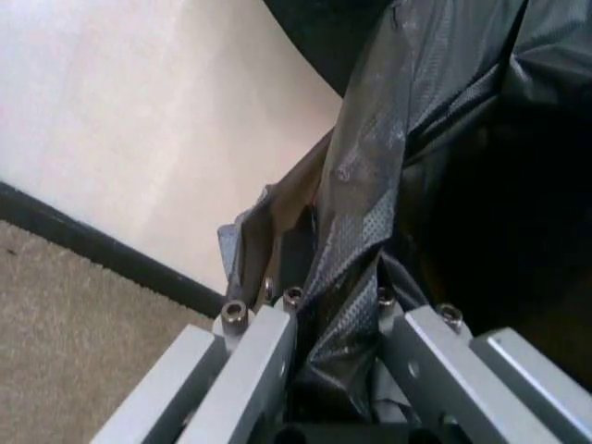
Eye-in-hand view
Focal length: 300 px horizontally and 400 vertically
[request] Which lies at the greater depth: the point at 228,39 or the point at 120,266?
Options: the point at 120,266 | the point at 228,39
[reply] the point at 120,266
[request] Which lies at the greater depth: the point at 414,356 or the point at 93,322?
Options: the point at 414,356 | the point at 93,322
[reply] the point at 93,322
[request] Which lies at the greater depth: the point at 231,130 or the point at 59,257?
Options: the point at 59,257 | the point at 231,130
[reply] the point at 59,257
[request] Tell me the distance from the viewpoint to the point at 151,242.
Options: 830 millimeters | 450 millimeters
[reply] 450 millimeters
[request] Find the distance between the point at 228,39 and the point at 231,130.
Options: 80 millimeters | 120 millimeters
[reply] 80 millimeters
